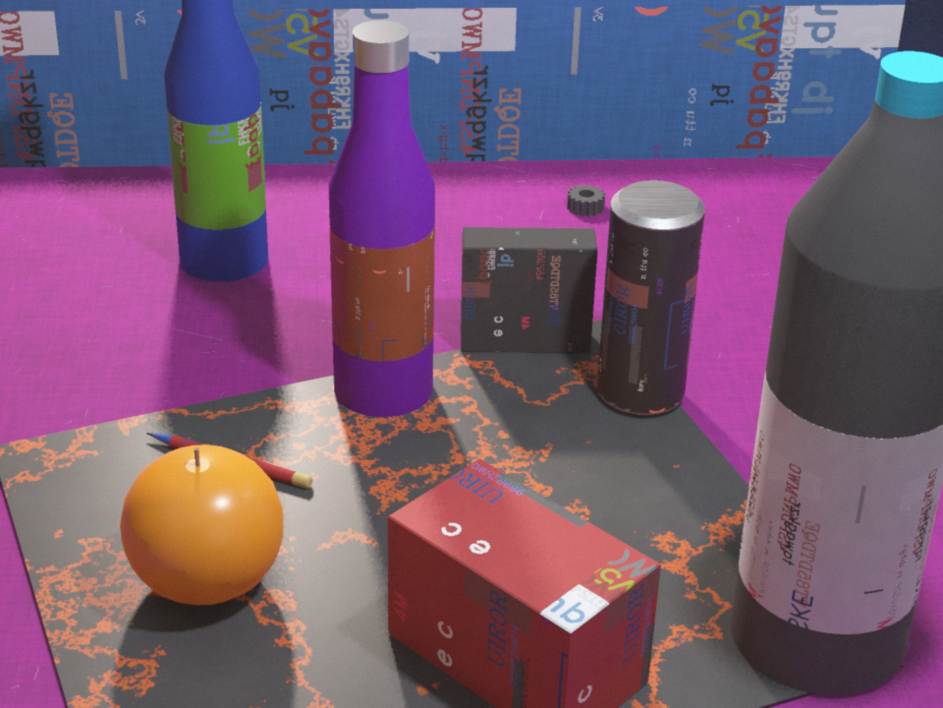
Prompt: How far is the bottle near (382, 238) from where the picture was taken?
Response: 38.0 inches.

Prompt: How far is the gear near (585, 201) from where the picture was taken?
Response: 48.7 inches.

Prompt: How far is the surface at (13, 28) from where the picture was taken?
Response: 53.0 inches.

